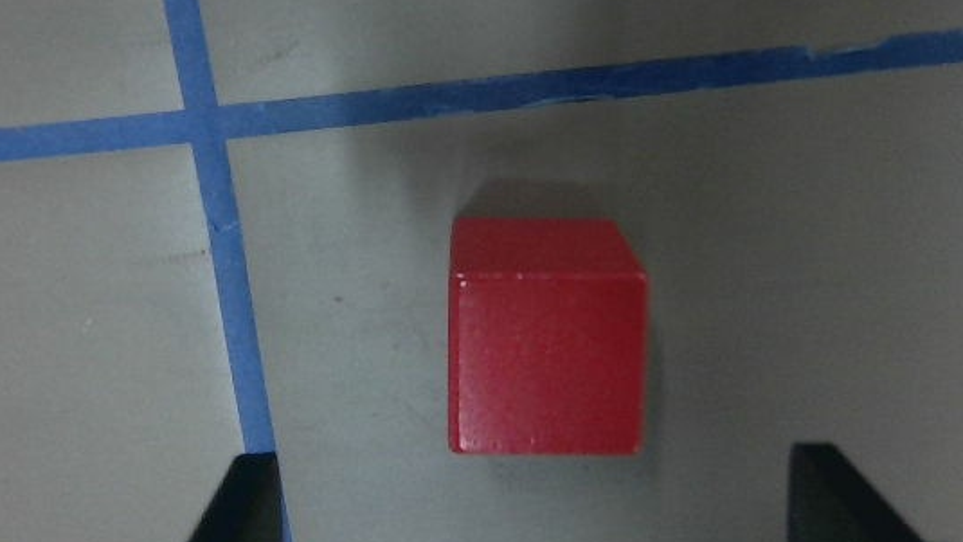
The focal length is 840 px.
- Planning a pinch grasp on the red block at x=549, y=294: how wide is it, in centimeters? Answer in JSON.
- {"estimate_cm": 4.6}
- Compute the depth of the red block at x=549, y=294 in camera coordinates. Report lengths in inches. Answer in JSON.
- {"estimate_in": 7.7}
